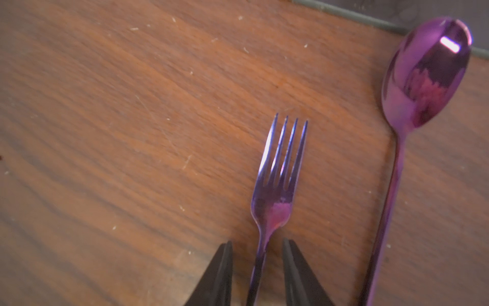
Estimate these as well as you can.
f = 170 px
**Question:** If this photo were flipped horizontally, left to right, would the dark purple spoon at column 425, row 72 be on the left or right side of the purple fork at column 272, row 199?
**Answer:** left

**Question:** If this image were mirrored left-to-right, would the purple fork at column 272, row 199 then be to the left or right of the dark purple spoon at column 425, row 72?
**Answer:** right

